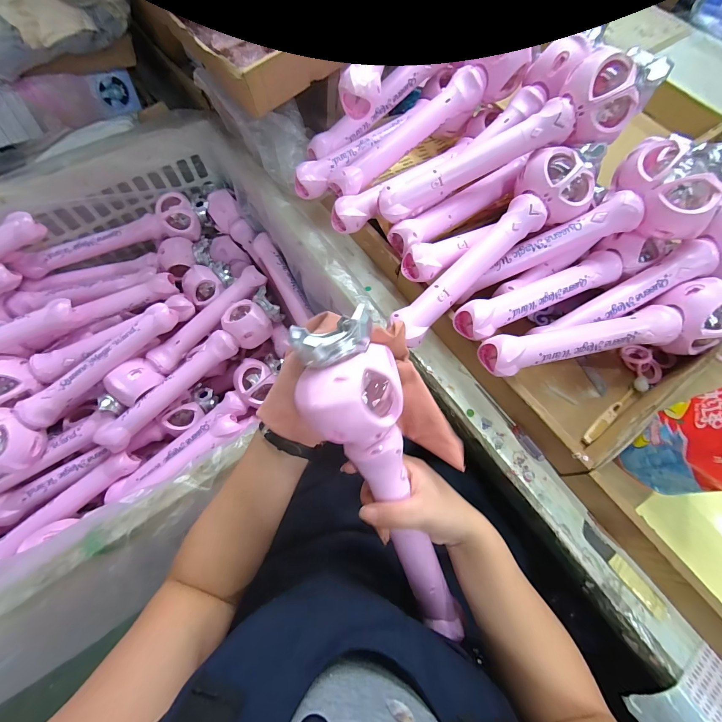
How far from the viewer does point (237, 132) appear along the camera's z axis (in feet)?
1.80

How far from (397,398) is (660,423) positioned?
13.28 inches

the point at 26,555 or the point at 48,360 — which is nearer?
the point at 26,555

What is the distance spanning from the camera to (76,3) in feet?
1.61

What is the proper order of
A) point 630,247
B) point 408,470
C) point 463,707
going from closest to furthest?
1. point 463,707
2. point 408,470
3. point 630,247

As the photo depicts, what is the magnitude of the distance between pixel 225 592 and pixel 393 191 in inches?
19.31

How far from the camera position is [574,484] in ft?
1.33

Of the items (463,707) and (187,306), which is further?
(187,306)

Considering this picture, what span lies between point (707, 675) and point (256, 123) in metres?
0.88

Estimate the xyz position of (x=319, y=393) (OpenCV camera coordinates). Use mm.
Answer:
(-31, 24, 247)

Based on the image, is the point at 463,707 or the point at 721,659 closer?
the point at 463,707

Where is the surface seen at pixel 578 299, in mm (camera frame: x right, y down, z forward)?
(322, -91, 489)

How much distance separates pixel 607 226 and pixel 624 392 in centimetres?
22.6

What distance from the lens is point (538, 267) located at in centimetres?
46.8

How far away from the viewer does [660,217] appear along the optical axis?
0.41 meters

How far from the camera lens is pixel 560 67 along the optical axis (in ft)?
1.45

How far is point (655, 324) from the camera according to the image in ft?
1.36

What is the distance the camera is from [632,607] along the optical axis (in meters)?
0.37

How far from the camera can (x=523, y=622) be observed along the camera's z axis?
29.9 cm

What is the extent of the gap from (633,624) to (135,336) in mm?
773

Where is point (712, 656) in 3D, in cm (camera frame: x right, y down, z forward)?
(37.3, 31.4, 35.1)

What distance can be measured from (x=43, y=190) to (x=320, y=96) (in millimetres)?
509

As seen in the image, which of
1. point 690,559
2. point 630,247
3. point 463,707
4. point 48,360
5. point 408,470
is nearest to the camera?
point 463,707
